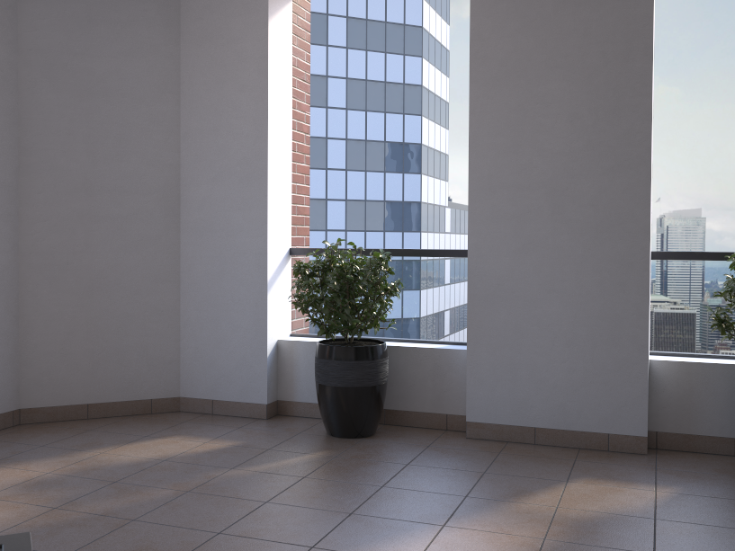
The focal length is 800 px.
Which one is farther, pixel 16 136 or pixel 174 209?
pixel 174 209

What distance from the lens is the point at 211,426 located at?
494 centimetres

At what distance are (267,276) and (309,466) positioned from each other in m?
1.45

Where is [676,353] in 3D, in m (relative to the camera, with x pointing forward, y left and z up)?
(4.59, -1.77, -0.45)

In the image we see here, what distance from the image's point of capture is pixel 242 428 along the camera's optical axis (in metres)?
4.90

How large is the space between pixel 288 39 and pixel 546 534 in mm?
3583

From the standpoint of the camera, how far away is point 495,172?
4.57m

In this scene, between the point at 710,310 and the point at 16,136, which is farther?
the point at 16,136

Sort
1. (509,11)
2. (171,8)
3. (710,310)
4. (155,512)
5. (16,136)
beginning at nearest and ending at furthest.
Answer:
1. (155,512)
2. (710,310)
3. (509,11)
4. (16,136)
5. (171,8)

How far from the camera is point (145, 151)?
5.19 metres

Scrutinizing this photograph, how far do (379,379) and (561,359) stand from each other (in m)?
1.04

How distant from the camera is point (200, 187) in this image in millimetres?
5245

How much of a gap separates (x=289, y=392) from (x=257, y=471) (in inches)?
50.2

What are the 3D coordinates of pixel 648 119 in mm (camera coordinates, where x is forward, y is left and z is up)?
(4275, -1507, 836)

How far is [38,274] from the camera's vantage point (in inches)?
195

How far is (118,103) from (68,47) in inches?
17.5

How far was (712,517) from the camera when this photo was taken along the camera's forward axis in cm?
337

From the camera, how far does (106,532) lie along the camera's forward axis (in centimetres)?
314

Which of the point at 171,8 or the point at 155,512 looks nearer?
the point at 155,512

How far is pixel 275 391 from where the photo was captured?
17.2ft

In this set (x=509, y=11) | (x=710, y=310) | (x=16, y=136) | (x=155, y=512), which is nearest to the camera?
(x=155, y=512)

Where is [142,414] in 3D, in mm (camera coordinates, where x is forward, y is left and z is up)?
(5255, 1478, -916)

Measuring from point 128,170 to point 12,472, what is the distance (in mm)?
2058
